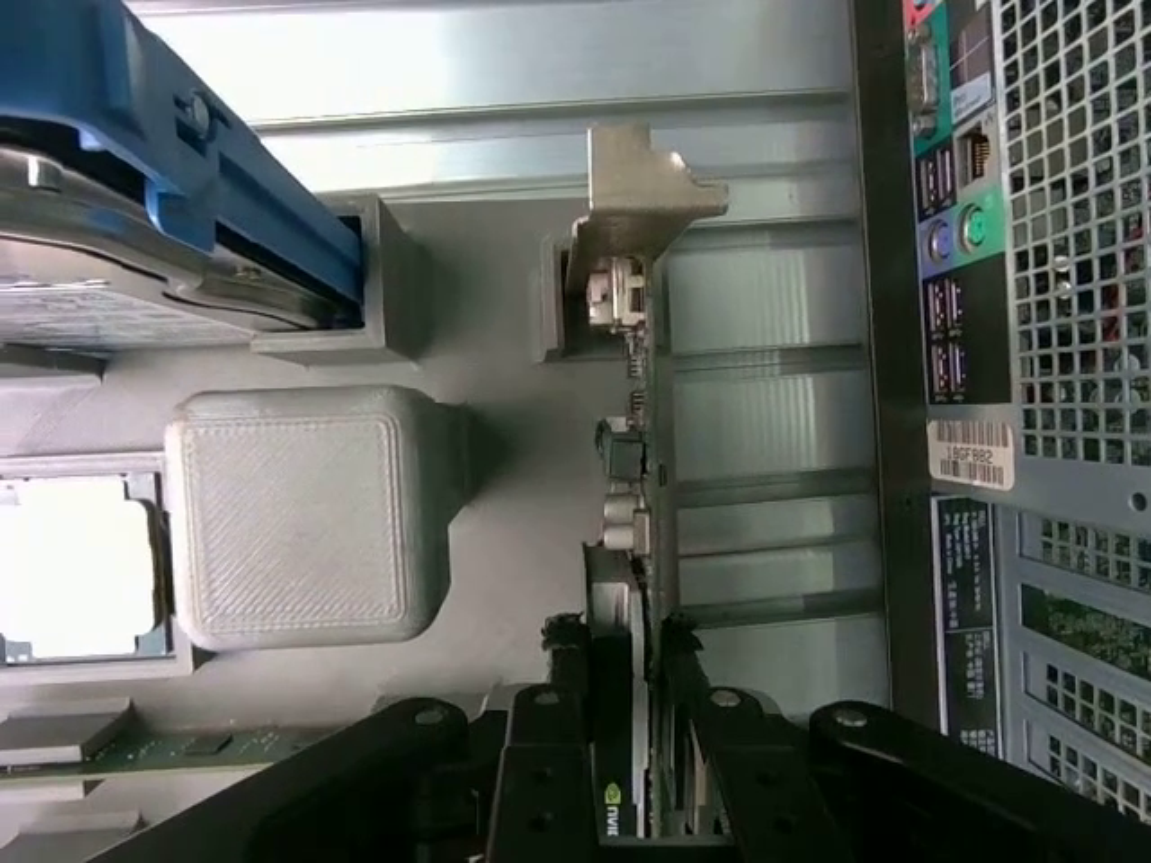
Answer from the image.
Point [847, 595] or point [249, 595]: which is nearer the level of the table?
It's point [847, 595].

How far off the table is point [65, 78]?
It's 5.8 inches up.

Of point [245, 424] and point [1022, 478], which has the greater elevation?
It's point [245, 424].

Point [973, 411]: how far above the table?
It's 1.5 inches up.

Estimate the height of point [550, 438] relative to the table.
Its height is 0.0 inches.

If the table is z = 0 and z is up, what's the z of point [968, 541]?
It's 0.7 inches up.

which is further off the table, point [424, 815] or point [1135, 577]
Point [424, 815] is higher.

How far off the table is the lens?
It's 8.4 inches up.

